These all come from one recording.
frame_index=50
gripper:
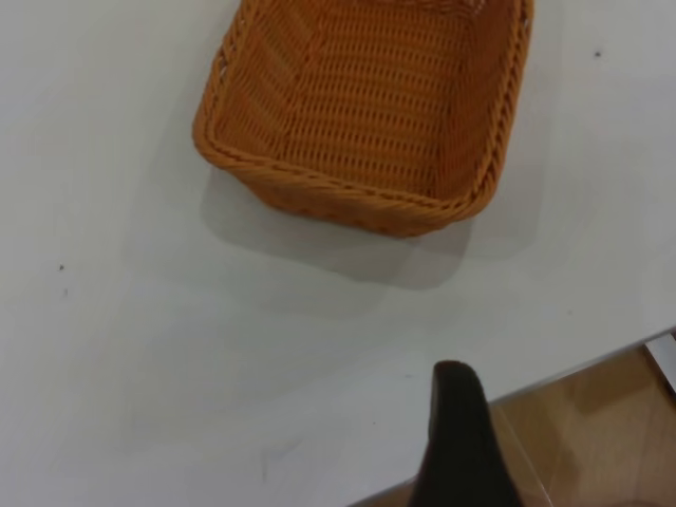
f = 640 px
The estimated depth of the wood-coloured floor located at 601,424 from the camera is 130 centimeters.
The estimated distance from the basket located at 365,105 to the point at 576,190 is 18 centimeters.
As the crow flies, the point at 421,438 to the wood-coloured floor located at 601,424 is 134 centimeters.
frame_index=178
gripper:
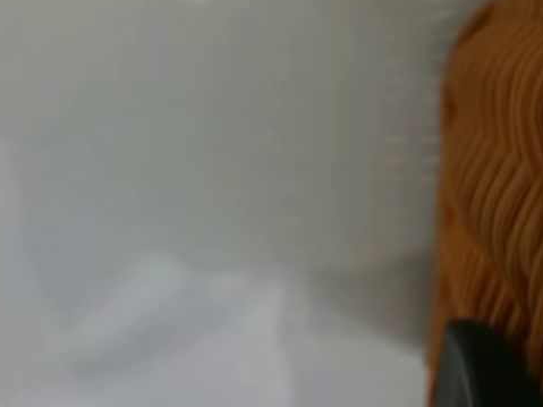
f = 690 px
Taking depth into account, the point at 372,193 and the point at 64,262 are 9 centimeters apart.
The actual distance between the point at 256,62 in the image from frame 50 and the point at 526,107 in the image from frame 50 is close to 22 centimeters.
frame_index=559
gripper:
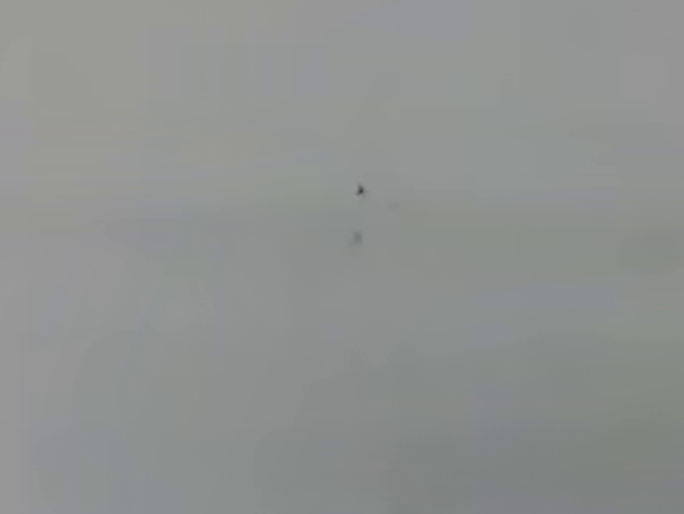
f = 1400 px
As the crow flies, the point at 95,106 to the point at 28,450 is 14 centimeters.
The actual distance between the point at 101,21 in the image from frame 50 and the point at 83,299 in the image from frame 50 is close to 28 centimeters.
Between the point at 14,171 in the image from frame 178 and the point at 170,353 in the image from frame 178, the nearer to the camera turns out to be the point at 14,171 in the image from frame 178.
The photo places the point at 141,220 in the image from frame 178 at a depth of 18 centimeters.
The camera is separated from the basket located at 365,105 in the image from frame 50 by 53 centimeters.
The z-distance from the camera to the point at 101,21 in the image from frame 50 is 59 centimeters.
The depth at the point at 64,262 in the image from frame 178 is 18 centimeters.
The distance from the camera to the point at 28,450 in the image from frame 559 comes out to 48 centimeters.
